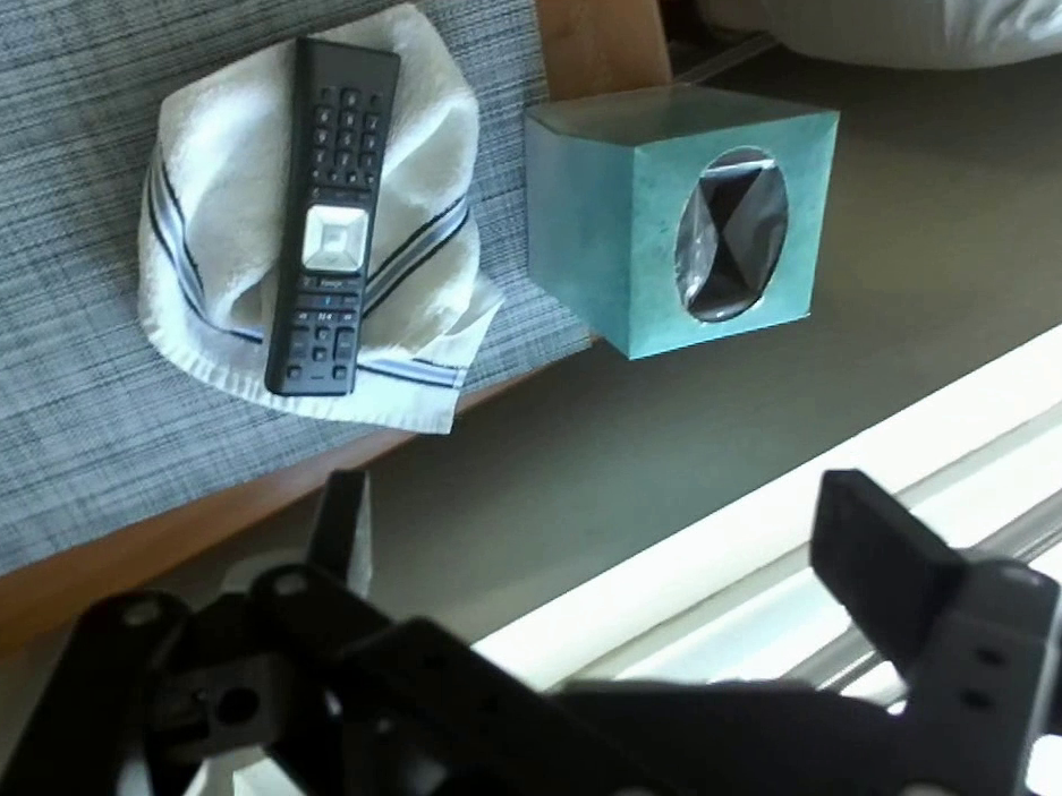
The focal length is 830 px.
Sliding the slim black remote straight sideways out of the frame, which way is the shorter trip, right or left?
Left.

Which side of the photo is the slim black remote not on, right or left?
Right.

